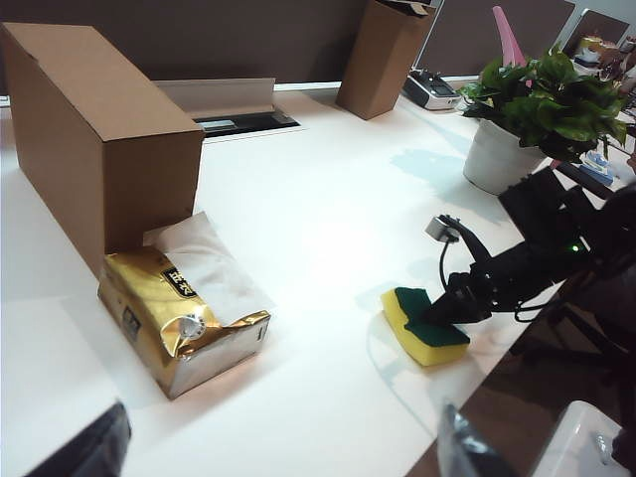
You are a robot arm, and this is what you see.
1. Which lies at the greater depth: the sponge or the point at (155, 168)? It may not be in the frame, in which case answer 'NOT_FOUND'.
The sponge
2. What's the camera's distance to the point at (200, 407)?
About 392 mm
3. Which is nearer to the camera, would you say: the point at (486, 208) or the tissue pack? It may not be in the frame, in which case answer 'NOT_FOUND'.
The tissue pack
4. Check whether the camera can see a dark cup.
No
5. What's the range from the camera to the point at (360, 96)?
About 1052 mm
